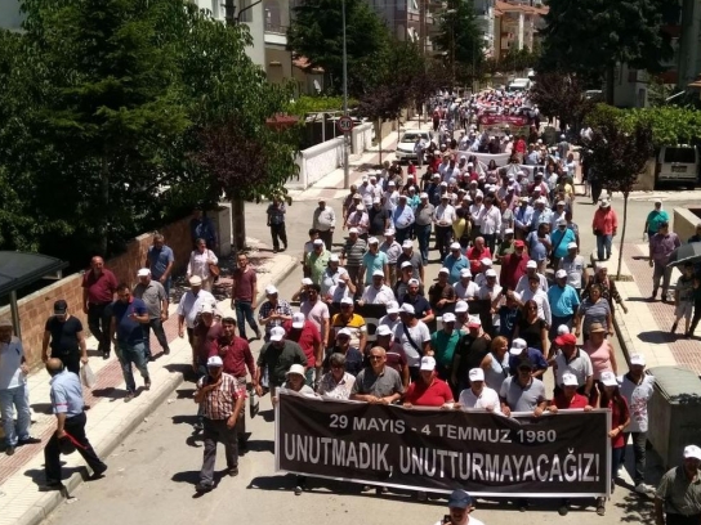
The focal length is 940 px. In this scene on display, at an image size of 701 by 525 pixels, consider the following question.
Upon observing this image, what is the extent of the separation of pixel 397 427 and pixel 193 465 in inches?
98.8

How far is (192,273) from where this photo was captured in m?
15.1

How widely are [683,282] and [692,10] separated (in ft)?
136

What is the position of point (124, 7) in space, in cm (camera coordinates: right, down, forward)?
(-377, -429, 1625)

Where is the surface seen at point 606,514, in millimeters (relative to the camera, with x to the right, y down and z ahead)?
(2414, 2383, 8753)

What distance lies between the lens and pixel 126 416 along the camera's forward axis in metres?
11.5

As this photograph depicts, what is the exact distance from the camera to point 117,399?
40.0 feet

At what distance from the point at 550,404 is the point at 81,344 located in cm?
549

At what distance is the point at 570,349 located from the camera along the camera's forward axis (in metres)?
9.53

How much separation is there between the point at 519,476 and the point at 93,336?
27.5 ft

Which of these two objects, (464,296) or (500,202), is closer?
(464,296)

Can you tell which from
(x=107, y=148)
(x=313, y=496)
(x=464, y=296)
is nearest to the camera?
(x=313, y=496)

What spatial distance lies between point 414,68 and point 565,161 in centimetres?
3376

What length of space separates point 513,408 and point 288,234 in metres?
15.6

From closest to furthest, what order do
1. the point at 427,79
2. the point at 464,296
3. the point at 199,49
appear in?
the point at 464,296
the point at 199,49
the point at 427,79

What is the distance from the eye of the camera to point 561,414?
8.67m

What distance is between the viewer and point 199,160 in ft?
60.1

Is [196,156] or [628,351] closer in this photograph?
[628,351]

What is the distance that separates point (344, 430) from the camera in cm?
924

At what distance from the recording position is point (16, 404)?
34.9ft

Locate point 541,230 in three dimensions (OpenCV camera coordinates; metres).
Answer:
(3.12, -0.52, 15.21)

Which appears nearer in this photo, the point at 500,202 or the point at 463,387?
the point at 463,387

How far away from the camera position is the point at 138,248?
1718cm
